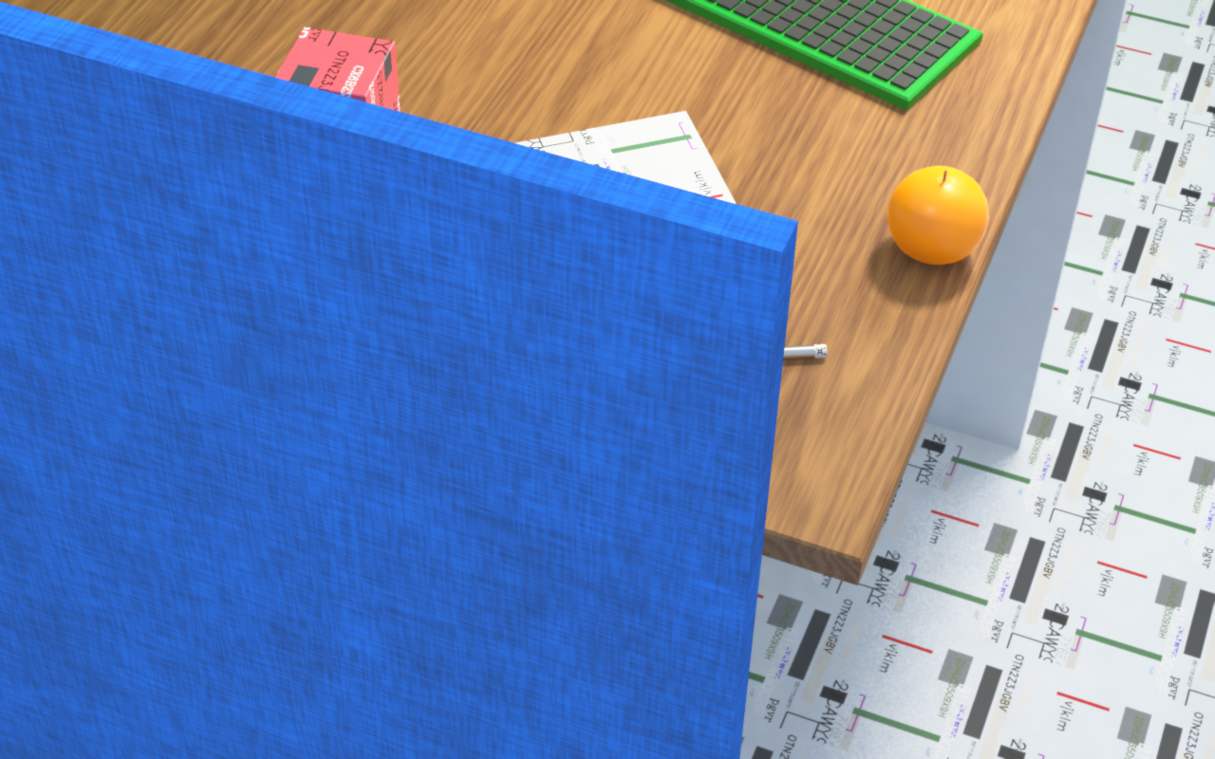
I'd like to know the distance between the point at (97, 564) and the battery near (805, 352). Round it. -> 62cm
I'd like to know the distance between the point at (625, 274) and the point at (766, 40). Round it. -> 107cm
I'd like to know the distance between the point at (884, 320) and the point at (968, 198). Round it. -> 12cm
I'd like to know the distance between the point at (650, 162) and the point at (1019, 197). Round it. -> 85cm
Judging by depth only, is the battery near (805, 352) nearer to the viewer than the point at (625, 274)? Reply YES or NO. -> NO
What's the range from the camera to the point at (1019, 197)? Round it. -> 242cm
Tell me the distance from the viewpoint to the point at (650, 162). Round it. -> 171cm
